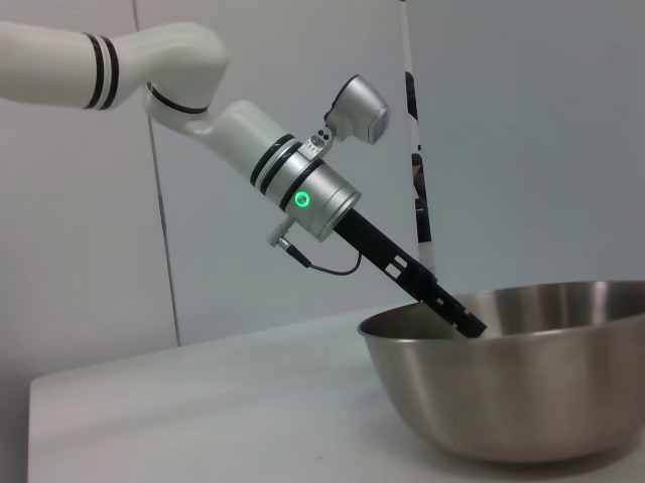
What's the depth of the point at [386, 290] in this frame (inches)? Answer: 39.5 in
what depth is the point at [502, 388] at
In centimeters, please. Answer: 36.8 cm
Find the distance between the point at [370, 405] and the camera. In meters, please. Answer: 0.579 m
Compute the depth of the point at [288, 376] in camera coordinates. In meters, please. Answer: 0.685 m
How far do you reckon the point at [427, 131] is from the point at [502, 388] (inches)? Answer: 27.8 in
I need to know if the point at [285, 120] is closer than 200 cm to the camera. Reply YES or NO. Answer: YES
